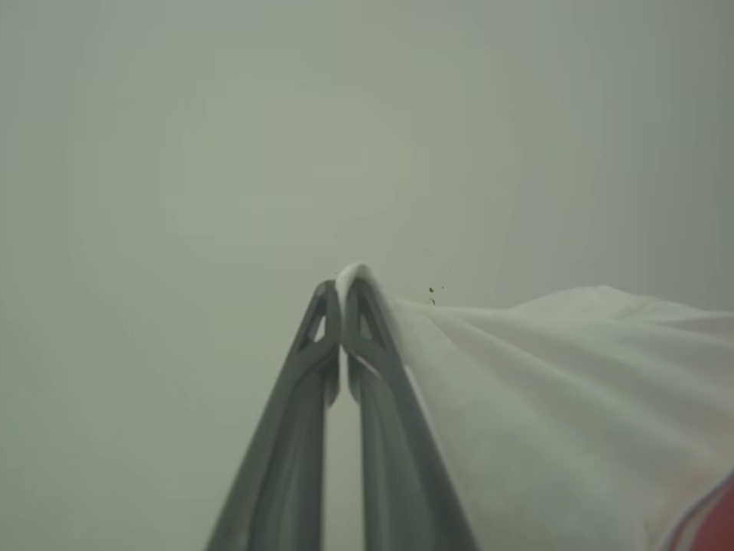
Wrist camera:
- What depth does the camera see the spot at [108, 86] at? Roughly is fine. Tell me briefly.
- Estimated at 37 cm.
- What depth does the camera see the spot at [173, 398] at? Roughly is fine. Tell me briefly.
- Estimated at 30 cm.
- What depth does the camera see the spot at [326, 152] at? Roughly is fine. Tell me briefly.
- Estimated at 40 cm.
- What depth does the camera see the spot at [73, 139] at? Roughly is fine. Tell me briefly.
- Estimated at 36 cm.
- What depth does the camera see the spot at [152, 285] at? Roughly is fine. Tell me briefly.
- Estimated at 35 cm.
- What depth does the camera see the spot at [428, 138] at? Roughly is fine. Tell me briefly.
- Estimated at 42 cm.
